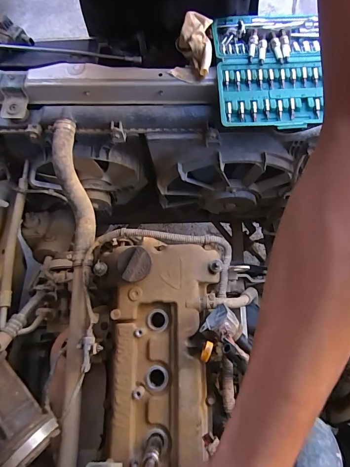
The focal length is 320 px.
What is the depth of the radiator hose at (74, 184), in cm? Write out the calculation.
Endpoints: (57, 120), (86, 251)
Actual size ~ 24.2 cm
Size in pixels = sqrt((86 - 57)**2 + (251 - 120)**2) = 134 px
Distance from the camera = focal length * actual size / size in pixels = 320 * 24.2 / 134 = 57.8 cm
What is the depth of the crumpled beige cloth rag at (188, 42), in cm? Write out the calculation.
Endpoints: (200, 13), (186, 82)
Actual size ~ 12.8 cm
Size in pixels = sqrt((200 - 186)**2 + (82 - 13)**2) = 70 px
Distance from the camera = focal length * actual size / size in pixels = 320 * 12.8 / 70 = 58.5 cm
